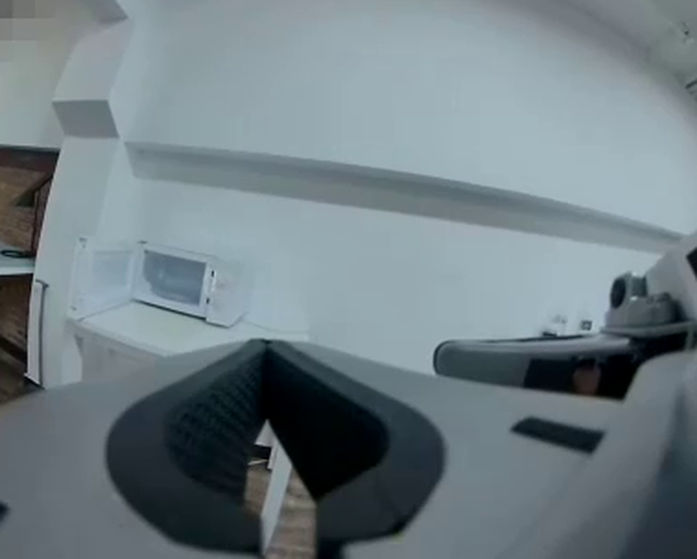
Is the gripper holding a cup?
No, it's empty
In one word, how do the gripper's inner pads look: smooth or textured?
Textured
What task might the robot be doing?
Possibly using the microwave
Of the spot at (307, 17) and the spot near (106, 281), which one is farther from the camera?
the spot at (307, 17)
